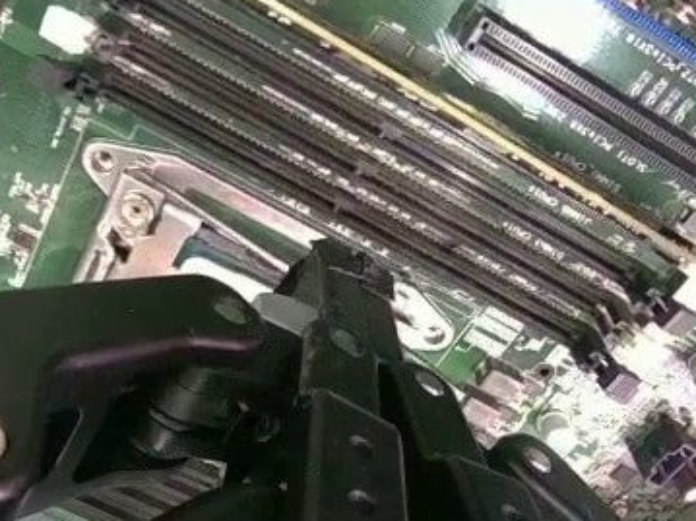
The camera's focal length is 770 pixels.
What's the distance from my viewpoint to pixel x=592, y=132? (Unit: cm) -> I'd estimate 17.9 centimetres.
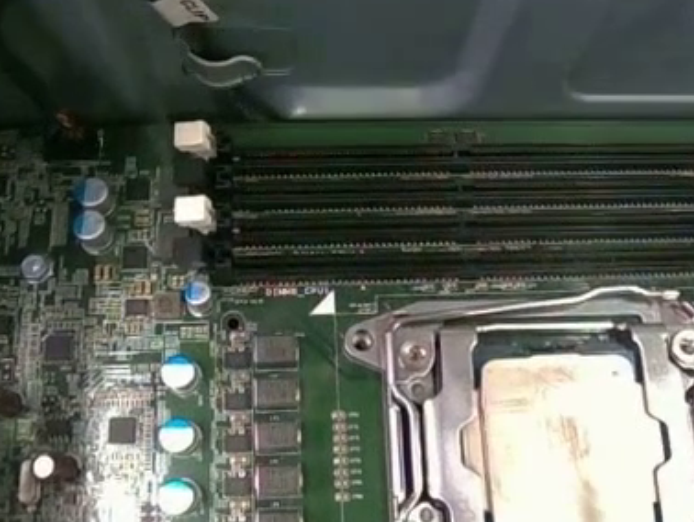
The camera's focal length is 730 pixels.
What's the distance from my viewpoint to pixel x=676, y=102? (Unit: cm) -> I'd estimate 20.4 centimetres.
